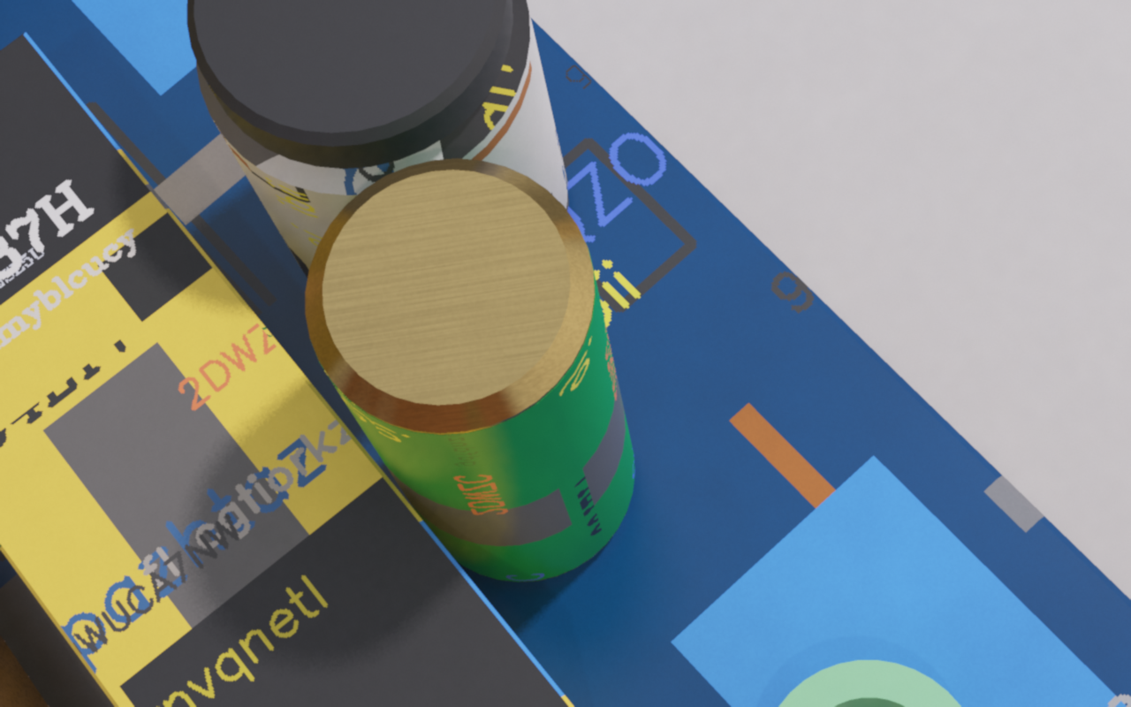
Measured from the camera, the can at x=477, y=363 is 370 millimetres away.
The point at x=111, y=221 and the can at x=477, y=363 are 118 millimetres apart.
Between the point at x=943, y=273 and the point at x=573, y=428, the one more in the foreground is the point at x=573, y=428.
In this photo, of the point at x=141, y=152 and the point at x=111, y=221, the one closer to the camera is the point at x=111, y=221.
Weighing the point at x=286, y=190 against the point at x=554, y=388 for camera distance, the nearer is the point at x=554, y=388.
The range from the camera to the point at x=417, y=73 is 409 millimetres.
